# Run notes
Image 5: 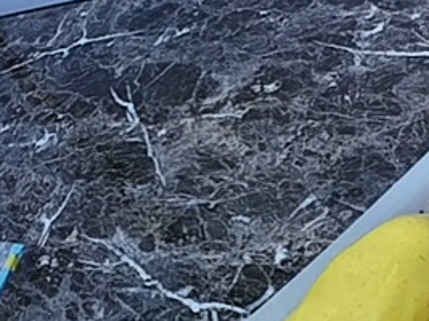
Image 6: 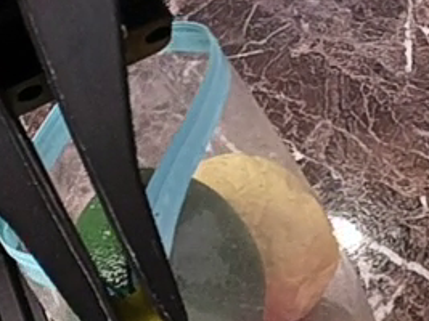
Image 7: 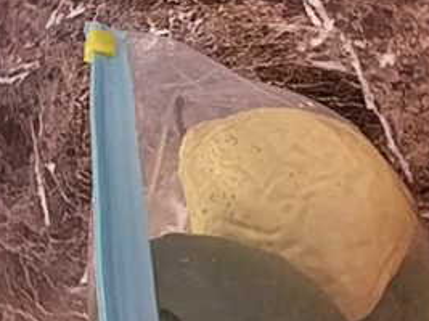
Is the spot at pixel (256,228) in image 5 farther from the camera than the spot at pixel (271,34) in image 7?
yes
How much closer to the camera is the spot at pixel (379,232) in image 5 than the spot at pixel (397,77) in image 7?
5.9 centimetres
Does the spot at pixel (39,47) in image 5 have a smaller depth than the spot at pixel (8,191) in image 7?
no
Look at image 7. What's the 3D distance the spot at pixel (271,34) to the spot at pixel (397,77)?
8.0 centimetres
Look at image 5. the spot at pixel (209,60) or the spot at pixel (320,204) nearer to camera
the spot at pixel (320,204)
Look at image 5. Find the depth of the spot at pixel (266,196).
41.4 centimetres
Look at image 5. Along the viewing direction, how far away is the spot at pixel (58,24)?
74.3 centimetres
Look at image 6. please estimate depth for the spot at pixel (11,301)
40.7 centimetres
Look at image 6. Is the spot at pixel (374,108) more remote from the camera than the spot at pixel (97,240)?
yes
